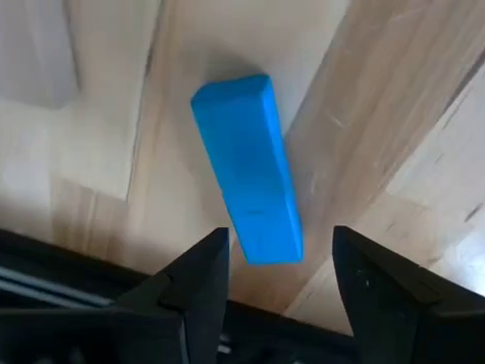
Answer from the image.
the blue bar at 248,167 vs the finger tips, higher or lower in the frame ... higher
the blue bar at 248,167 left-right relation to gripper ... left
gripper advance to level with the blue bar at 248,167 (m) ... 0.013
